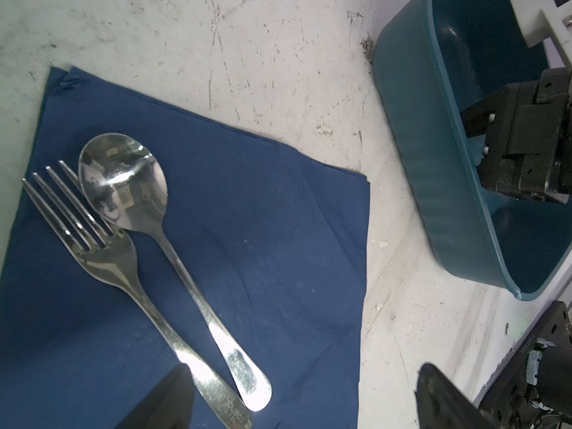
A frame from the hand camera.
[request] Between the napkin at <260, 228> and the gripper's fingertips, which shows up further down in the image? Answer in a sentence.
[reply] In the image, the gripper's fingertips appear further down.
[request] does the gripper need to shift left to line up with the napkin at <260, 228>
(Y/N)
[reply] Y
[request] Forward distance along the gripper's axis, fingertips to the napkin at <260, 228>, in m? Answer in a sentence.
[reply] The fingertips would come level with the napkin at <260, 228> after a forward move of 0.100 metres.
